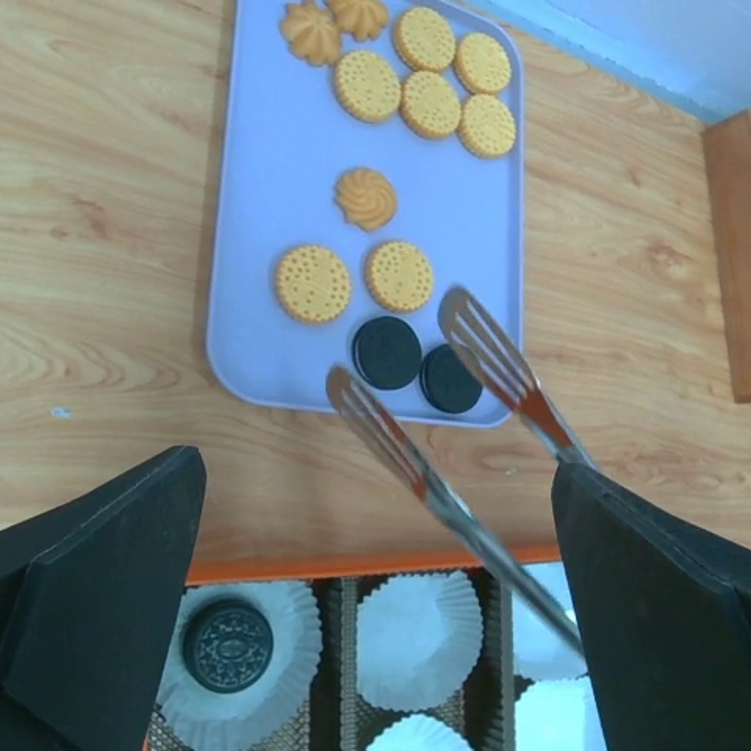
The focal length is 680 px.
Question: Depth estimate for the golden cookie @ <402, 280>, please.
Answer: 43.8 centimetres.

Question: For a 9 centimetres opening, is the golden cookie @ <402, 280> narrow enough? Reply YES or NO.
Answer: YES.

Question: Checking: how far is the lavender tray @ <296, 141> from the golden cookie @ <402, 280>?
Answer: 11.0 centimetres.

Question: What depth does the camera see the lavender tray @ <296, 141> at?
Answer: 42.5 centimetres.

